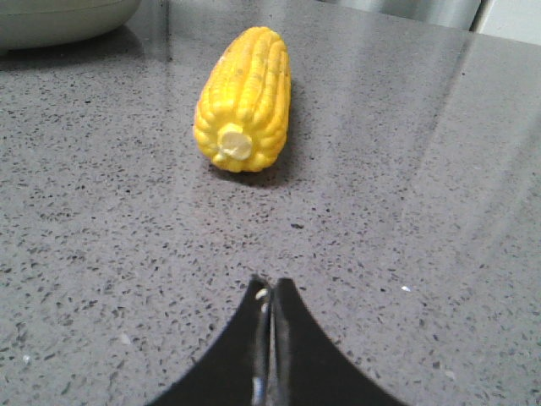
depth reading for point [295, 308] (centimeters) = 9.6
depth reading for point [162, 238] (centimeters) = 18.3
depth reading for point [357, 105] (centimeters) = 32.9
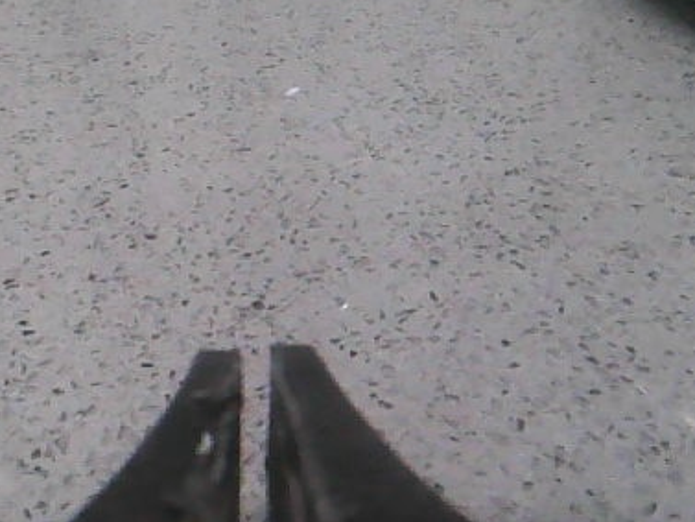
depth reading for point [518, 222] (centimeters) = 23.1
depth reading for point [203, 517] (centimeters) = 7.4
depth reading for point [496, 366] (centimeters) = 19.2
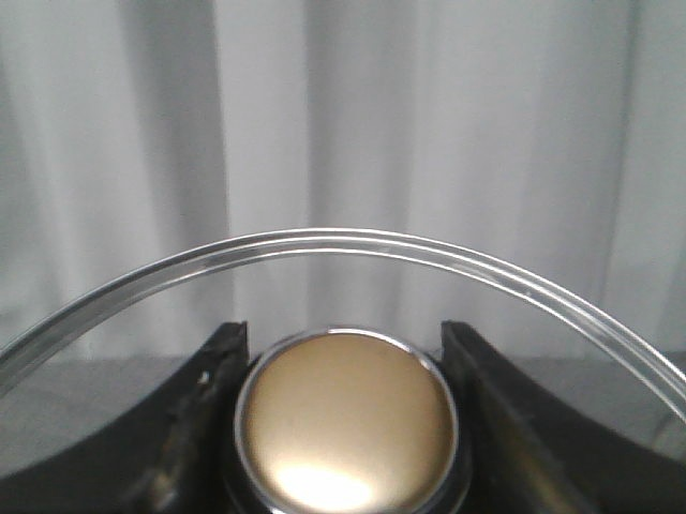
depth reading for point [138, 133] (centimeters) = 44.9
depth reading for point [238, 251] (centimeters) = 25.0
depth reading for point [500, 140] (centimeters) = 45.3
